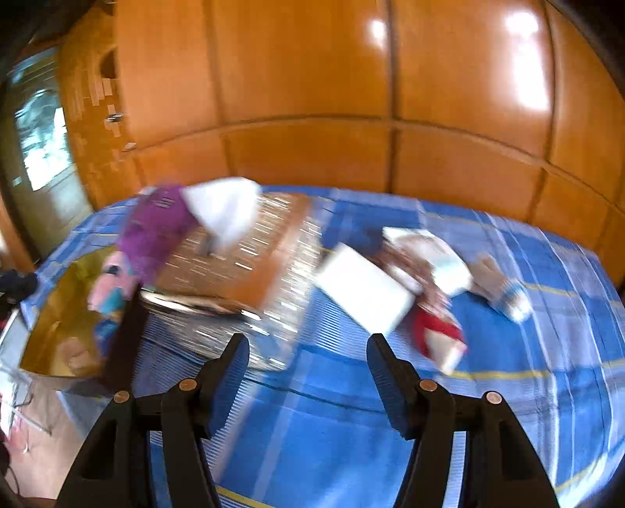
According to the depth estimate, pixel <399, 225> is 38.2 cm from the camera.
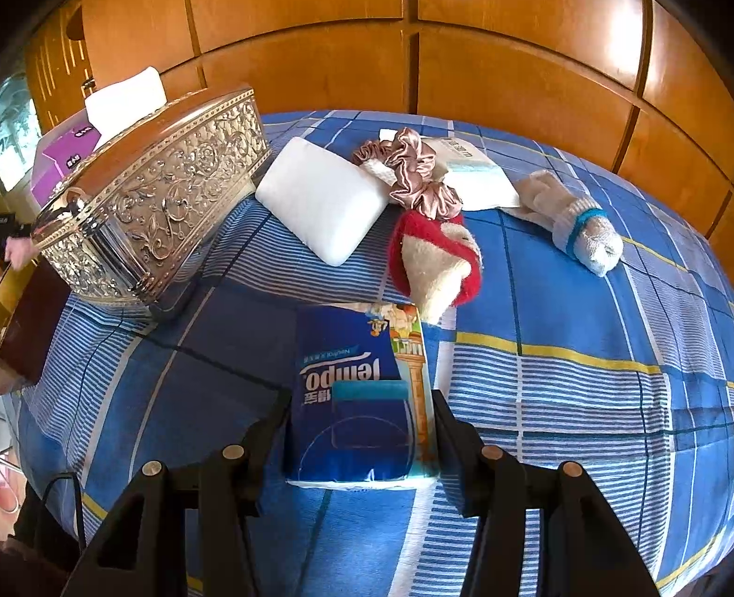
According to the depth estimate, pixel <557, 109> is 30.6 cm from the camera.
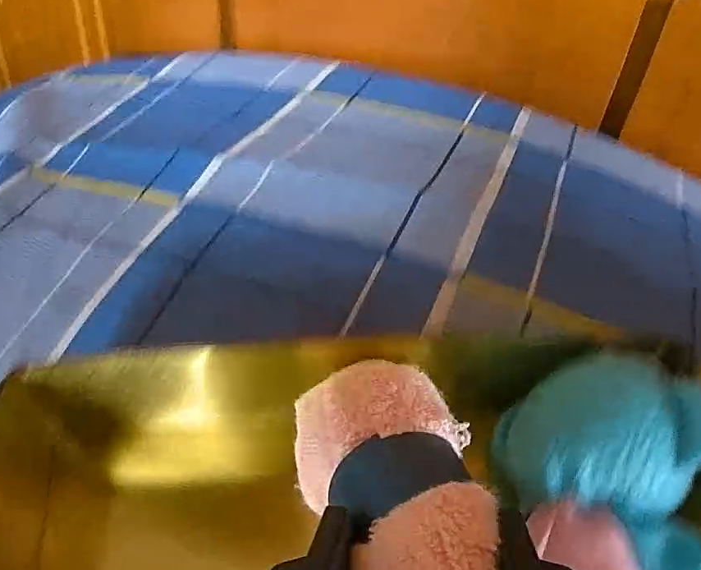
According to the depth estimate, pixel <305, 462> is 13.6 cm from the camera.
